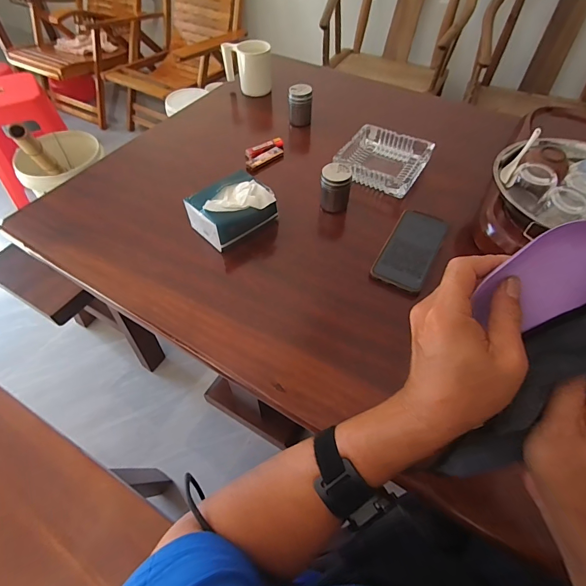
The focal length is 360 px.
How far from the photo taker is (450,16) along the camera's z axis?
1.354m

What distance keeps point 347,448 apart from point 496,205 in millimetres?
460

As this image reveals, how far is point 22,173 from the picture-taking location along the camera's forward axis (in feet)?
4.194

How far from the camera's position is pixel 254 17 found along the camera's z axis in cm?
182.5

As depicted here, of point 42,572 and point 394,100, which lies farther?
point 394,100

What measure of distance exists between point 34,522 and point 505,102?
1739 mm

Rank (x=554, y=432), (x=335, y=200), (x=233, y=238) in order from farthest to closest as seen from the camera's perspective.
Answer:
(x=335, y=200)
(x=233, y=238)
(x=554, y=432)

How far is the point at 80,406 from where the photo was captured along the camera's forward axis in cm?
119.8

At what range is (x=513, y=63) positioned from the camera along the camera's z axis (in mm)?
1352

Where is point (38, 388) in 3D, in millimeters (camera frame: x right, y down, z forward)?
(-844, 316, 1193)

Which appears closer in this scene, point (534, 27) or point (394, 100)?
point (394, 100)

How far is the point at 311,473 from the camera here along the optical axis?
296 millimetres

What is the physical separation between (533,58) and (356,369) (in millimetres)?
1523

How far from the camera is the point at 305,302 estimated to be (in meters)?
0.511

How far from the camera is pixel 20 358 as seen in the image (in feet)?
4.032

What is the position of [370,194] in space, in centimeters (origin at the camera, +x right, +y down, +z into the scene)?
(14.1, -18.0, 65.9)

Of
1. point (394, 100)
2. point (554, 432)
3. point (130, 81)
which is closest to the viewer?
point (554, 432)

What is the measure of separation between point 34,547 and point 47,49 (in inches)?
96.27

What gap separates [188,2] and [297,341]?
2062mm

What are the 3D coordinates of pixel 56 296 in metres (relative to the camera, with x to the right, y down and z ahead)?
(-0.565, 0.008, 0.858)

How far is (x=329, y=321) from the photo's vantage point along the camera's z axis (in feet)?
1.633

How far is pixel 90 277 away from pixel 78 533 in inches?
16.45

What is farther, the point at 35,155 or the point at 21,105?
the point at 21,105
